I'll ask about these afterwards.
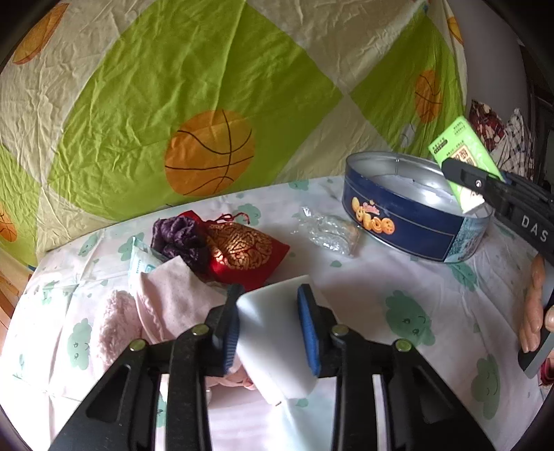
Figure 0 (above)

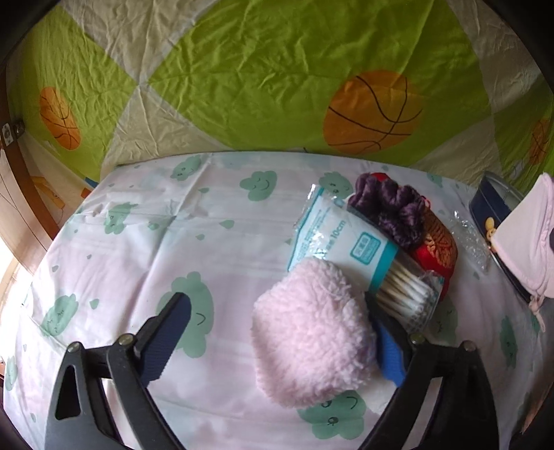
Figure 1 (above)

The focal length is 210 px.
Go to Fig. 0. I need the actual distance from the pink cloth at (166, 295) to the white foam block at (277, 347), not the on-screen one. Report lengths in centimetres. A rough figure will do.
~8 cm
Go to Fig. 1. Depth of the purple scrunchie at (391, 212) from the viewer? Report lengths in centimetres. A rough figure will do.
~13 cm
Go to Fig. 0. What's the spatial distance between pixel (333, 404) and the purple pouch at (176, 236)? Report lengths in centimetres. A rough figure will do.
~18 cm
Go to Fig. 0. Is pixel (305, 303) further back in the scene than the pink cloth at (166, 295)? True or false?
false
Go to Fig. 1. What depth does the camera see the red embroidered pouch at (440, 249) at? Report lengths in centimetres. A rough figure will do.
~13 cm
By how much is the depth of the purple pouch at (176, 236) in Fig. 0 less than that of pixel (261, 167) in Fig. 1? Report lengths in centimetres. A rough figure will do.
12 cm
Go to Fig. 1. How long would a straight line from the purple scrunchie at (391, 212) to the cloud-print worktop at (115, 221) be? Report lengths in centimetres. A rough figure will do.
~29 cm
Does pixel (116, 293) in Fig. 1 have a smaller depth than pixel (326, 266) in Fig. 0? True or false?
true
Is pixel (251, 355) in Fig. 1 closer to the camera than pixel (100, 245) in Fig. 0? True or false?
true
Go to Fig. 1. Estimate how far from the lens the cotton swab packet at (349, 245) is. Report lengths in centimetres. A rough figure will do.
~12 cm
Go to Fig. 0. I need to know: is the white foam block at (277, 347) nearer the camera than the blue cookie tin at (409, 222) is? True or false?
true
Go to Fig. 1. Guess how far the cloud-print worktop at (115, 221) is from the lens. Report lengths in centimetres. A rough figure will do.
~21 cm
